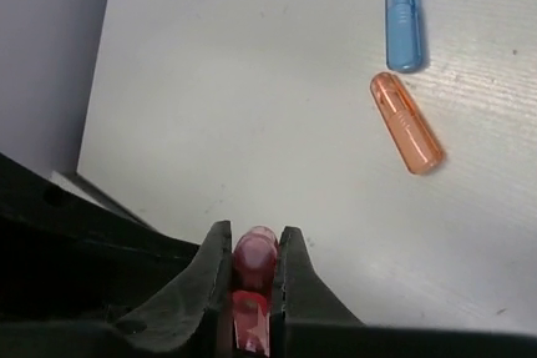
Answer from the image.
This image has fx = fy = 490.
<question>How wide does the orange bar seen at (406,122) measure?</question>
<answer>26 millimetres.</answer>
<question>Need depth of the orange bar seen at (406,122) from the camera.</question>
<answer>366 millimetres.</answer>
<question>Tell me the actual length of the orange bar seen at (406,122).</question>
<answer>86 millimetres.</answer>
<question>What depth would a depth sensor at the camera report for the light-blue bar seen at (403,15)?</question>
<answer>365 millimetres.</answer>
